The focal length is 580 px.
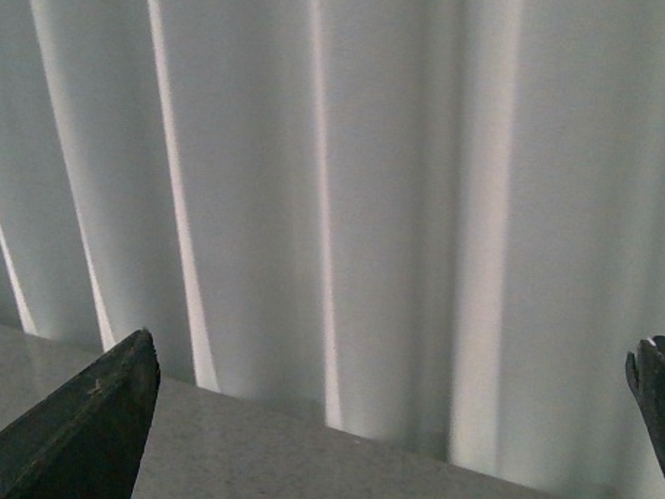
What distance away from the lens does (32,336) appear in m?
0.784

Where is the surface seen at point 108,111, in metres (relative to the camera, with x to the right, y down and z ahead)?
(-0.228, -0.141, 0.585)

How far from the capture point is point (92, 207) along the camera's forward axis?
0.631 meters

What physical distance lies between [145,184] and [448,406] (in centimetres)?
39.0

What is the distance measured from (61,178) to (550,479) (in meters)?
0.606

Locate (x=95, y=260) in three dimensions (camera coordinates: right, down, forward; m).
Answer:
(-0.268, 0.012, 0.660)

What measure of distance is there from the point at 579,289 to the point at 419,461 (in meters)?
0.233

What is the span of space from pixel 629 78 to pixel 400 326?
0.959 feet

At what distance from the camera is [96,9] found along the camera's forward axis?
54.2 cm

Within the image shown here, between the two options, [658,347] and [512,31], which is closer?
[658,347]

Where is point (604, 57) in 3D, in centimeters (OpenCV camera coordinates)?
(18.6, -13.1, 38.6)

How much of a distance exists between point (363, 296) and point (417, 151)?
14.2cm

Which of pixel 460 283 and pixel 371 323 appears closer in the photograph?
pixel 460 283

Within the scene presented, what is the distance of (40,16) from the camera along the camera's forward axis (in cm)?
54.8

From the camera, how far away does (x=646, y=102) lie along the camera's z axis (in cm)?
40.3

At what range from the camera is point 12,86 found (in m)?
0.631

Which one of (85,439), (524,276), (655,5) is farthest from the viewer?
(524,276)

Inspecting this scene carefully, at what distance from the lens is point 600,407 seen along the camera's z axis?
0.513 m

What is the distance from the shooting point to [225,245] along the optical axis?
593mm

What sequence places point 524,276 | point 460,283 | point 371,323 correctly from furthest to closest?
1. point 371,323
2. point 460,283
3. point 524,276

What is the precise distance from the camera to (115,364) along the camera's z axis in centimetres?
8.8

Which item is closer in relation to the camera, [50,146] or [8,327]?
[50,146]

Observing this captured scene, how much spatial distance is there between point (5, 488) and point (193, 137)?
503 mm
